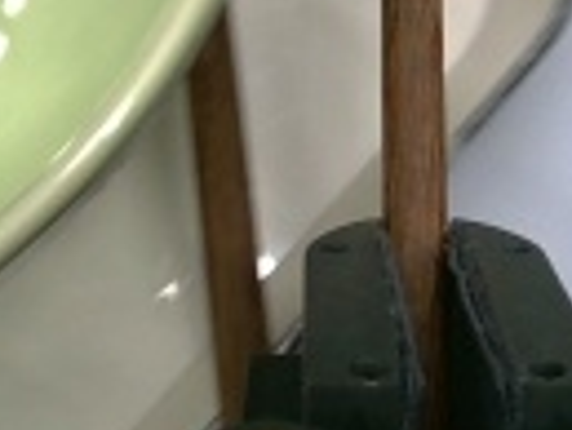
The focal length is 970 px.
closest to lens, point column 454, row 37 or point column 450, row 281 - point column 450, row 281
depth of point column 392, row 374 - 7.7cm
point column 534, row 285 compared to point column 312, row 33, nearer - point column 534, row 285
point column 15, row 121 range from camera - 12.6cm
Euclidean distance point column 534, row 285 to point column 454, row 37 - 6.2cm
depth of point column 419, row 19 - 9.8cm
